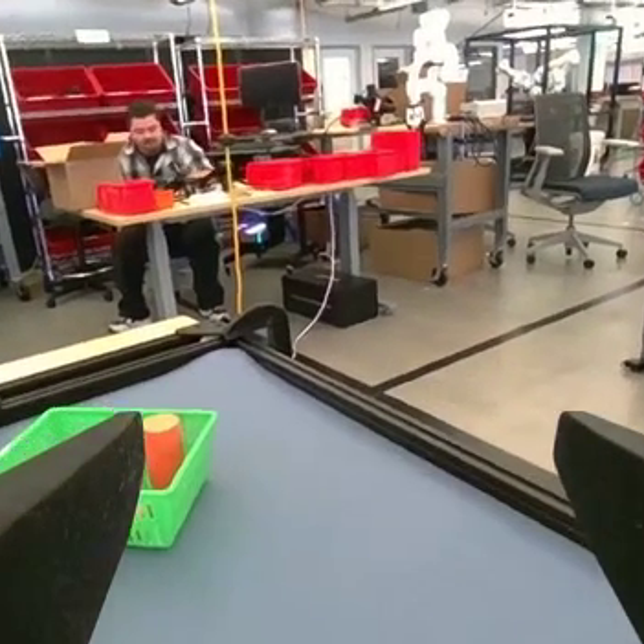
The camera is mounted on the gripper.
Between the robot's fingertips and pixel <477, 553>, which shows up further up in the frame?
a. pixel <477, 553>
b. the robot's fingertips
b. the robot's fingertips
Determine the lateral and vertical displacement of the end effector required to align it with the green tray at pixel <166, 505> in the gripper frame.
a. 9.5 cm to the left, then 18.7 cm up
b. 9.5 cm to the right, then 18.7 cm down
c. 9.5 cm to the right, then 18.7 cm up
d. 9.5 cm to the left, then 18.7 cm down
d. 9.5 cm to the left, then 18.7 cm down
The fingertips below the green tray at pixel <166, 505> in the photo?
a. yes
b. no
b. no
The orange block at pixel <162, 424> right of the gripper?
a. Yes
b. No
b. No
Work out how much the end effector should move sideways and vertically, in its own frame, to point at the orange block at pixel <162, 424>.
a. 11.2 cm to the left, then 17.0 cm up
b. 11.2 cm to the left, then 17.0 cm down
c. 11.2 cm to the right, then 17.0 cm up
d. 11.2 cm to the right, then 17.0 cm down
b. 11.2 cm to the left, then 17.0 cm down
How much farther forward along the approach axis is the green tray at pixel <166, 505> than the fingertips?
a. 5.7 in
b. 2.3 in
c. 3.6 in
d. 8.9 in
d. 8.9 in
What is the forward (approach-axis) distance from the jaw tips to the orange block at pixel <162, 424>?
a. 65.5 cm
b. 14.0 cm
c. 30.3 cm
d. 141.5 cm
c. 30.3 cm
